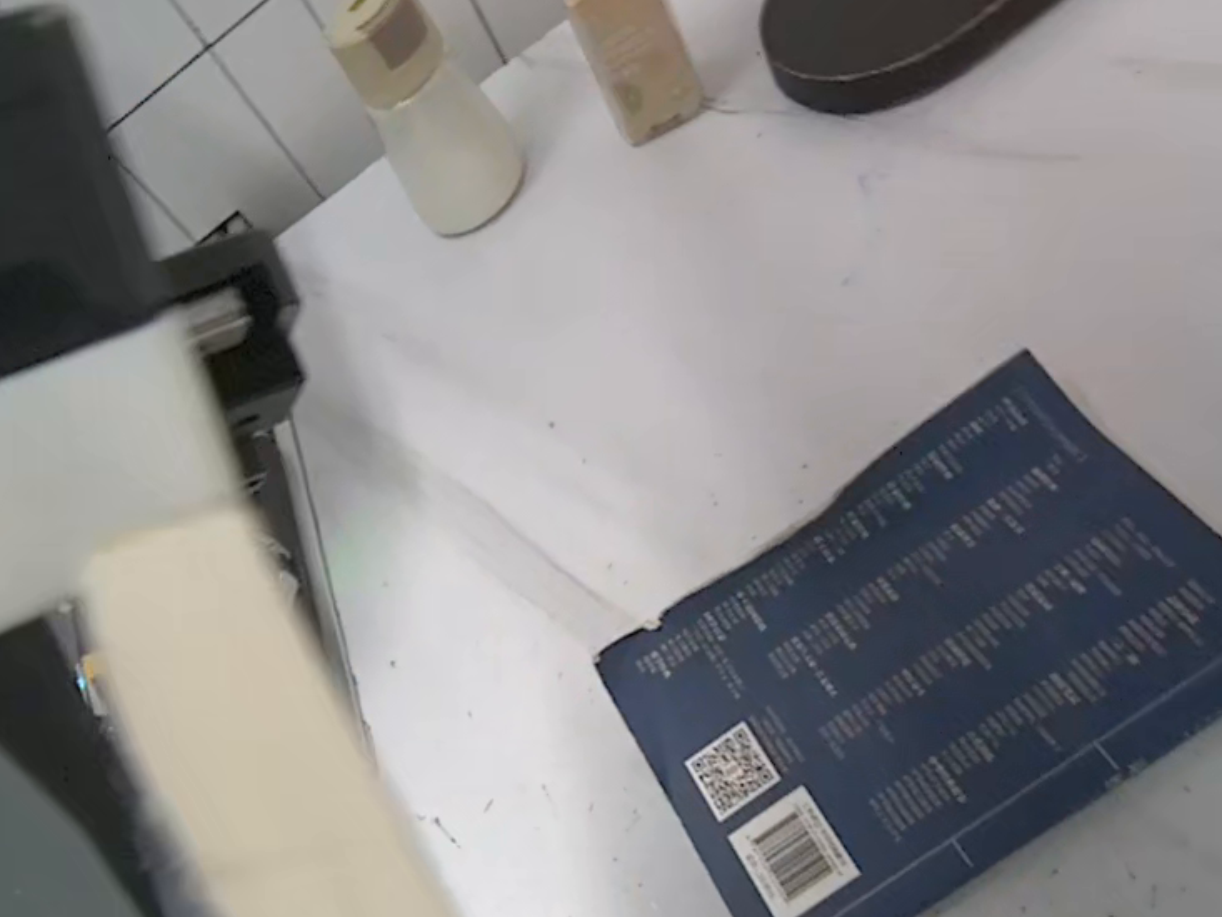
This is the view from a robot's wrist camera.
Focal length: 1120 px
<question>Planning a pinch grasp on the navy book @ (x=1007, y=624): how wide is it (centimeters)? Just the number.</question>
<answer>12.6</answer>
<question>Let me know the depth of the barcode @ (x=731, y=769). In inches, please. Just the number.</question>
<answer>15.1</answer>
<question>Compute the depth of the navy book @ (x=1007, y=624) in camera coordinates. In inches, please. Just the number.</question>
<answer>14.1</answer>
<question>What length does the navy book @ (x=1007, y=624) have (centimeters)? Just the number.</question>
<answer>18.3</answer>
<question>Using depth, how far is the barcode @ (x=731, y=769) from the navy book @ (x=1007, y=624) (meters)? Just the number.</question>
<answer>0.099</answer>
